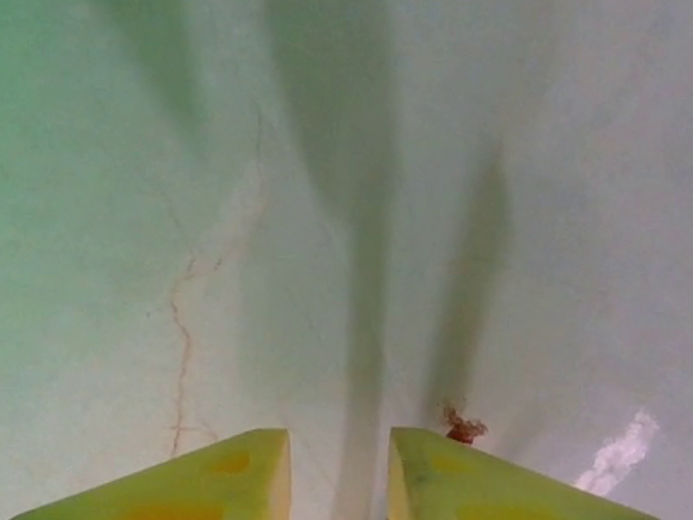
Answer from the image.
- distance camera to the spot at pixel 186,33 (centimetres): 9
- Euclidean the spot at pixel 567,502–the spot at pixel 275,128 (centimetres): 6
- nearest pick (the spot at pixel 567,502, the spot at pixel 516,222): spot at pixel 567,502
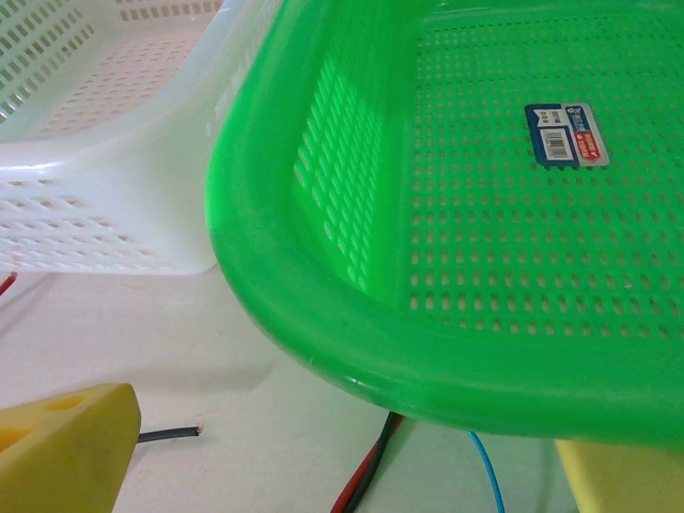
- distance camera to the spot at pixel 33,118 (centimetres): 31
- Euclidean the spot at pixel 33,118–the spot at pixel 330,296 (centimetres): 34
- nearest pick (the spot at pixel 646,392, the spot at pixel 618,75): spot at pixel 646,392
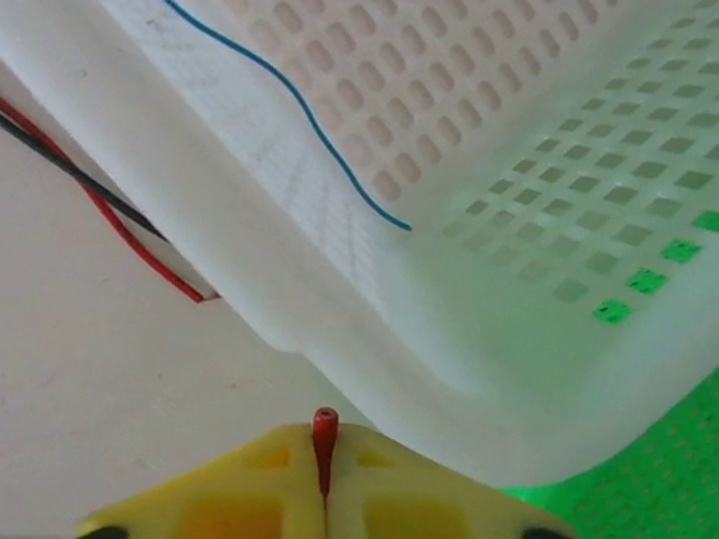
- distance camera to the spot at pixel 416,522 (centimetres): 8
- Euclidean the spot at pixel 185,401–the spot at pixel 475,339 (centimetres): 11
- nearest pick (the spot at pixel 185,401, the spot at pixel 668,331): spot at pixel 668,331
